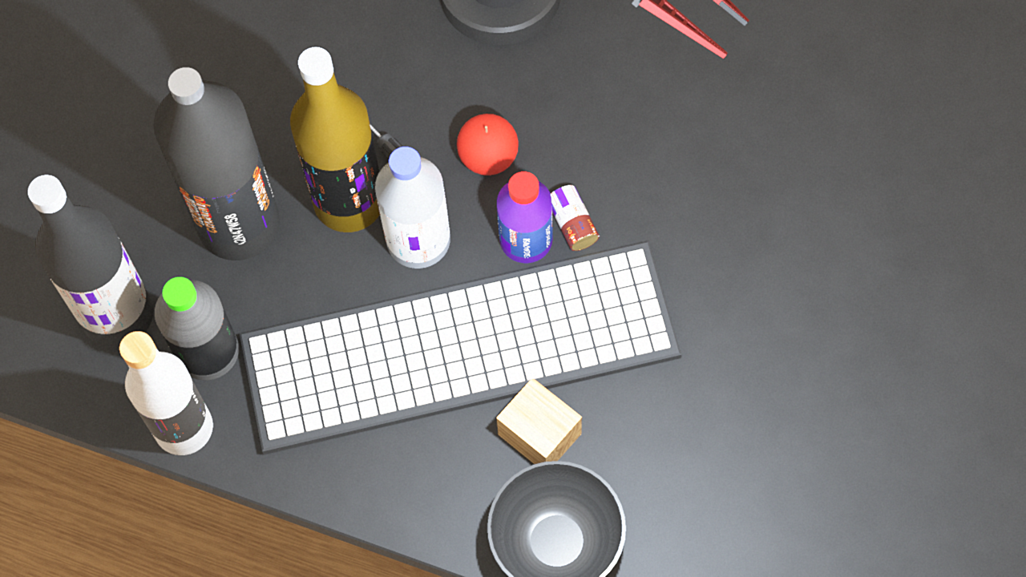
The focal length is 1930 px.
The bottle at pixel column 335, row 147 sits 1.86 m from the camera.
The z-distance from the camera to point column 321, row 103 is 1.81 m.
The 3D distance between point column 498, row 364 and the bottle at pixel column 335, row 147 comes to 0.28 m.
Taking depth into account, point column 812, row 70 and point column 506, row 344 are 0.46 m apart.
Measured point to point, point column 733, row 404 and point column 624, row 247 are 0.20 m apart.
Comparing point column 812, row 70 with point column 242, row 512, the object at greater depth is point column 242, row 512.
The depth of point column 733, row 404 is 1.95 m.
From the look of it, point column 498, row 364 is 1.95 m from the camera.
